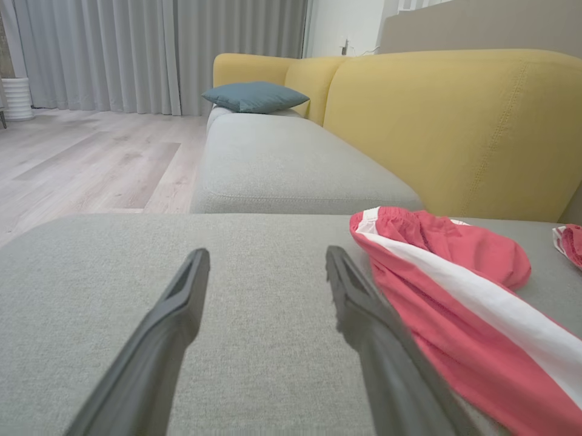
farther from camera: the point at (38, 307) than the point at (408, 41)?
[1] No
[2] Yes
1

farther from camera: the point at (298, 71) than the point at (305, 203)?
[1] Yes
[2] No
1

farther from camera: the point at (194, 355) than the point at (121, 106)?
[1] No
[2] Yes
1

What's the length of the vector from the point at (38, 307) to the point at (194, 355)?
[1] 6 cm
[2] 16 cm
[3] 10 cm
2

Along the viewing direction, how far away is the point at (292, 270)?
[1] 80 cm
[2] 33 cm
[3] 124 cm
[4] 52 cm
2

